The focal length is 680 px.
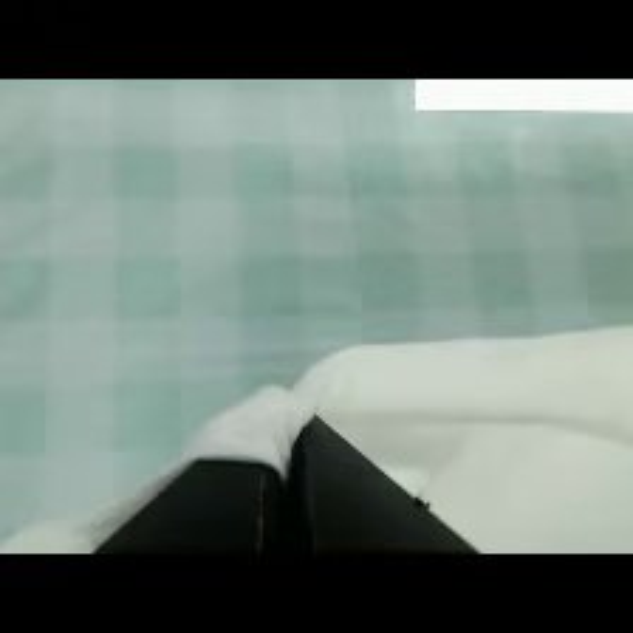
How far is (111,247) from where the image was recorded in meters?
0.423

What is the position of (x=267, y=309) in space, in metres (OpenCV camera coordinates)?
(-0.018, -0.011, 0.428)

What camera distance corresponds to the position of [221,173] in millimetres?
444

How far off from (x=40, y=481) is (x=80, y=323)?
0.311 ft

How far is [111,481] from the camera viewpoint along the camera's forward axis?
392mm

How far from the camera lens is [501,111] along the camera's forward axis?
482 millimetres

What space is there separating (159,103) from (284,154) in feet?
0.291

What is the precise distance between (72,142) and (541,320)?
0.326 meters

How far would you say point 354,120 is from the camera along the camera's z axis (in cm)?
46.7

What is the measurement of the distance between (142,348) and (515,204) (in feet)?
0.879

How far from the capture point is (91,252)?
42.1 centimetres

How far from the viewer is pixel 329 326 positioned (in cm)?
43.1

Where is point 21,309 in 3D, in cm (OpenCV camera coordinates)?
(-16.5, -1.1, 40.8)

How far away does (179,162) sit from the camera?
441 millimetres

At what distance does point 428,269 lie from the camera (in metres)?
0.447

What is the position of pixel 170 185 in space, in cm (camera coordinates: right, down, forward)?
(-8.0, -9.2, 43.7)

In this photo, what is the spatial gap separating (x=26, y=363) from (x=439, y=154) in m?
0.301

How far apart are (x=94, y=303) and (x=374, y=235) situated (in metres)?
0.184
